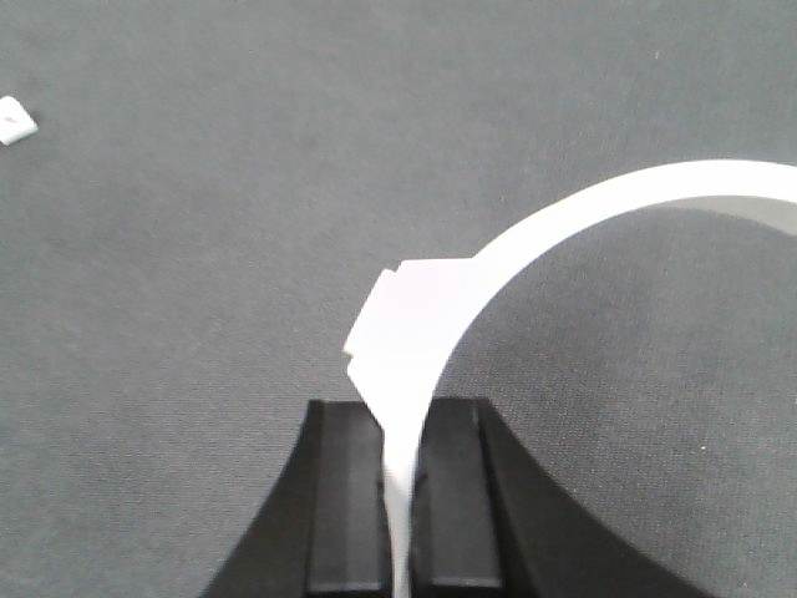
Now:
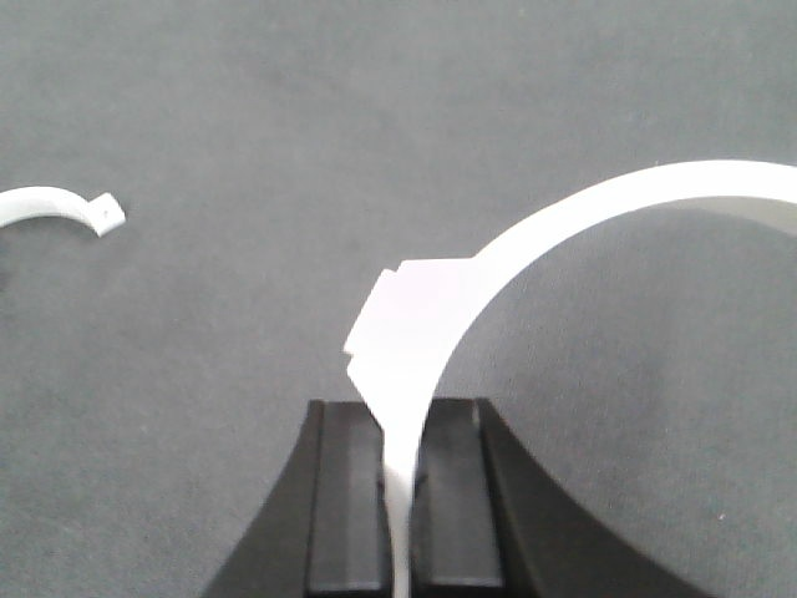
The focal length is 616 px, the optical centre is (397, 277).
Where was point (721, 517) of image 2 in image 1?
[698, 445]
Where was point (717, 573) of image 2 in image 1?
[690, 502]
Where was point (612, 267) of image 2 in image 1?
[599, 173]
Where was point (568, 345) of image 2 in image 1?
[547, 260]
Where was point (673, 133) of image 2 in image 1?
[677, 19]
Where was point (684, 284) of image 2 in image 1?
hidden
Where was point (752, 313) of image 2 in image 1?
[748, 226]
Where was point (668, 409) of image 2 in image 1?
[649, 330]
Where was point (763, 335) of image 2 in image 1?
[758, 251]
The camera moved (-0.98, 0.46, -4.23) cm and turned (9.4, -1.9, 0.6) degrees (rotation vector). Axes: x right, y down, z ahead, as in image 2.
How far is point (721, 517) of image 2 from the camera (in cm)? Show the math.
Same point in image 1: (698, 445)
Lens distortion: small
Corrected for the turn = (698, 445) rotated by (-9.4, 1.9, -0.6) degrees = (746, 560)
Shift in y = 560 - 517 = 43 px
Pixels from centre = 560 - 277 = 283 px
Depth = (focal length * move down - pixels from centre * move ahead) / shift = (616 * 0.46 - 283 * (-4.23)) / 43 = (283.36 - (-1197.09)) / 43 = 1480.45 / 43 = 34.4 cm
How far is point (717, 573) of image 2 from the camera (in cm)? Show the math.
Same point in image 1: (690, 502)
Lens distortion: small
Corrected for the turn = (690, 502) rotated by (-9.4, 1.9, -0.6) degrees = (743, 627)
Shift in y = 627 - 573 = 54 px
Pixels from centre = 627 - 277 = 350 px
Depth = (focal length * move down - pixels from centre * move ahead) / shift = (616 * 0.46 - 350 * (-4.23)) / 54 = (283.36 - (-1480.5)) / 54 = 1763.86 / 54 = 32.7 cm
